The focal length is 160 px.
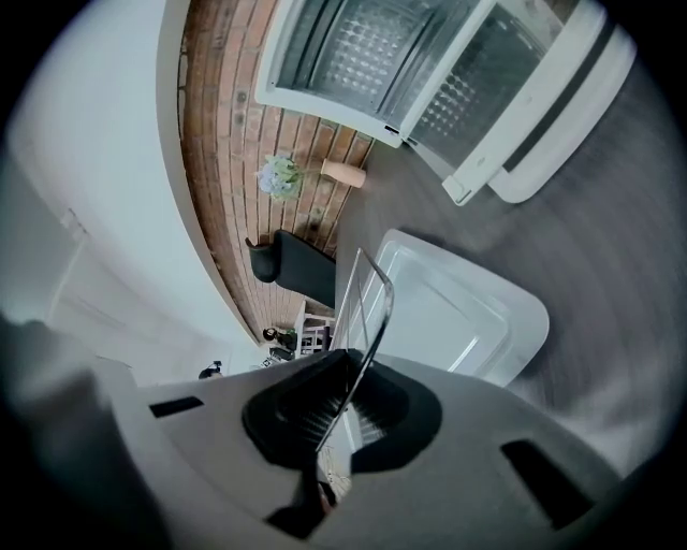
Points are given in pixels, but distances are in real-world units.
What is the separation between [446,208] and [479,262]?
7.6 centimetres

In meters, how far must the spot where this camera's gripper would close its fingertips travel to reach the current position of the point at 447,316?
0.107

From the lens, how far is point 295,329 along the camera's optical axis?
5.406ft

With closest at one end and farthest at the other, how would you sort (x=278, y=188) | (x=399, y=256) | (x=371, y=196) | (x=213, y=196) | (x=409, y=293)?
(x=409, y=293) < (x=399, y=256) < (x=371, y=196) < (x=278, y=188) < (x=213, y=196)

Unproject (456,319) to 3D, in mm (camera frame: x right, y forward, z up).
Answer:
(99, 125, -43)

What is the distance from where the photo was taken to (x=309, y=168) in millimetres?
514

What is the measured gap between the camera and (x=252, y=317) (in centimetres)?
191.0

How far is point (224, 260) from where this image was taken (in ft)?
3.083

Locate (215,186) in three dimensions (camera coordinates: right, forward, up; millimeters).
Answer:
(-551, 527, 357)

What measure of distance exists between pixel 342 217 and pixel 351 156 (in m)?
0.223

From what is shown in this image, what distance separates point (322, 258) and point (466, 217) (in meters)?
0.582

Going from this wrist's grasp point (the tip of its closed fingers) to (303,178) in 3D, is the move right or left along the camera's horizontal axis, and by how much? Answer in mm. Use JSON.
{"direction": "left", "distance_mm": 153}

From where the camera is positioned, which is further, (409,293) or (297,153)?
(297,153)

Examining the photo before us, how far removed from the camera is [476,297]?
0.370ft

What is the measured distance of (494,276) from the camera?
86 millimetres

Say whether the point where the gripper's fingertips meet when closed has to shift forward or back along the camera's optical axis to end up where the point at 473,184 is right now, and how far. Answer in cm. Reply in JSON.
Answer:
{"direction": "back", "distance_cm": 2.8}

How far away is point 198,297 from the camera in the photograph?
3.654ft

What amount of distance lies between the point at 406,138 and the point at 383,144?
20.7 cm

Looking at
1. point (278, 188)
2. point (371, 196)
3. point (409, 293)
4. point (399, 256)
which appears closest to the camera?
point (409, 293)

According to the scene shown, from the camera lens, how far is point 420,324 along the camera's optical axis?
0.544ft

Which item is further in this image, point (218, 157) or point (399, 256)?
point (218, 157)

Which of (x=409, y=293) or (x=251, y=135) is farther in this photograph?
(x=251, y=135)

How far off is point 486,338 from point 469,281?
4.7 centimetres

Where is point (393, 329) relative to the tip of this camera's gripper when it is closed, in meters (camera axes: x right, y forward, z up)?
(0.071, 0.101, -0.026)

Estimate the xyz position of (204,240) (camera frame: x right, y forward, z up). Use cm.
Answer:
(-77.6, 71.5, 17.0)

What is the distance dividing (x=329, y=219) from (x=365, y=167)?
0.971 feet

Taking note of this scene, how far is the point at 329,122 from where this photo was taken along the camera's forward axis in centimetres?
39.0
